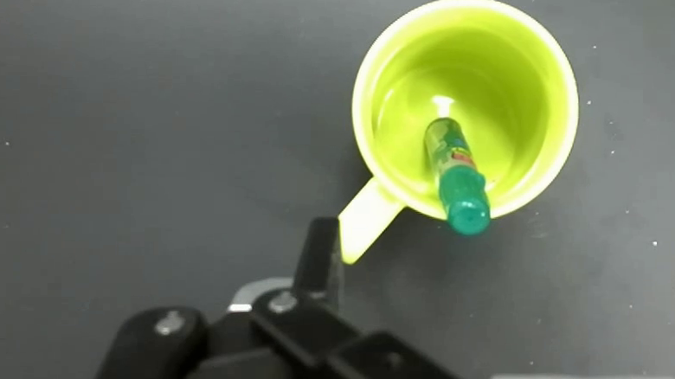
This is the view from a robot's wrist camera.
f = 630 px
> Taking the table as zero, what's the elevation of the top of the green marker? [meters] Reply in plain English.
Its top is 0.128 m up.
